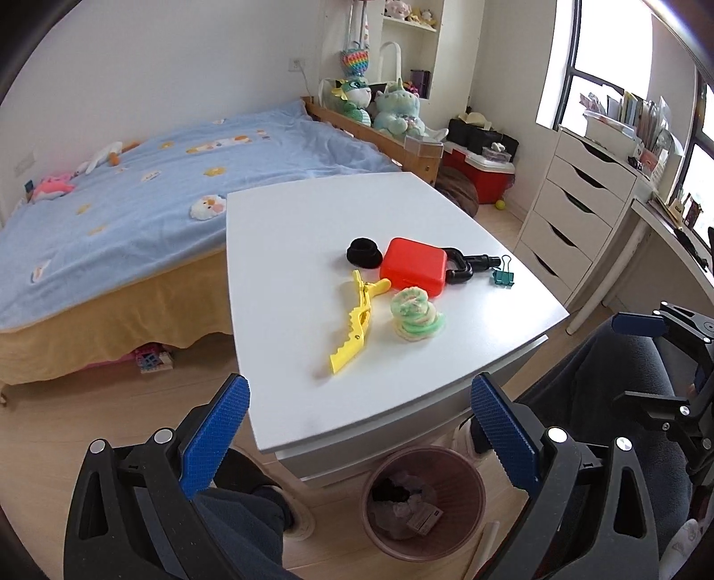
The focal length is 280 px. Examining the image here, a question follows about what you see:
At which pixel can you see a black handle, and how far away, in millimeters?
(467, 267), 276 millimeters

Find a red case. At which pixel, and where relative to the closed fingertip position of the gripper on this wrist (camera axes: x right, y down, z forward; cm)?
[415, 267], offset (5.2, -6.8, 12.4)

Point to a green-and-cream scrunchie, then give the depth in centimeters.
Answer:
[416,313], 20.4 centimeters

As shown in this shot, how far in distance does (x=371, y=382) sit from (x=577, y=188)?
38.44 inches

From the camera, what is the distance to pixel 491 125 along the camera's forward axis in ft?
4.562

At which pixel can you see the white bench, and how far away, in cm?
(313, 250), 29.1 cm

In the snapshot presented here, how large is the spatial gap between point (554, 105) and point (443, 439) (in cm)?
190.4

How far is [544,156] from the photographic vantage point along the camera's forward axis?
46.14 inches

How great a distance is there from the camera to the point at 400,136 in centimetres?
106.3

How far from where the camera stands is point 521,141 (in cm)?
126.3

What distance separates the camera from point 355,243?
278mm

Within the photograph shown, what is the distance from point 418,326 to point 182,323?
536 millimetres

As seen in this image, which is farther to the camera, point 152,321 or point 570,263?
point 570,263

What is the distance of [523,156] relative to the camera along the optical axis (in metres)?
1.299

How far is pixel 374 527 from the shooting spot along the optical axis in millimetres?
417

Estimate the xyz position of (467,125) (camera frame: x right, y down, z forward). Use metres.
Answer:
(0.641, -1.066, 1.313)

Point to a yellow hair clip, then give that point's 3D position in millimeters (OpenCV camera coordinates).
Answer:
(355, 322), at (-4, 16, 212)

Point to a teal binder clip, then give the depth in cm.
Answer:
(503, 273), 28.0 cm

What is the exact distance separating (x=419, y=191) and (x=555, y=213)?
72.6cm

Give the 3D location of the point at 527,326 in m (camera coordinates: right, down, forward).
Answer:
(0.170, 0.024, 0.243)

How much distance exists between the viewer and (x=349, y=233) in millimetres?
319

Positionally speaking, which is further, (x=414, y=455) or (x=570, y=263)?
(x=570, y=263)

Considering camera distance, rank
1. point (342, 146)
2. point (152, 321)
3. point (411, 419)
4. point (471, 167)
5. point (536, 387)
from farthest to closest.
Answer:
point (471, 167)
point (342, 146)
point (152, 321)
point (536, 387)
point (411, 419)
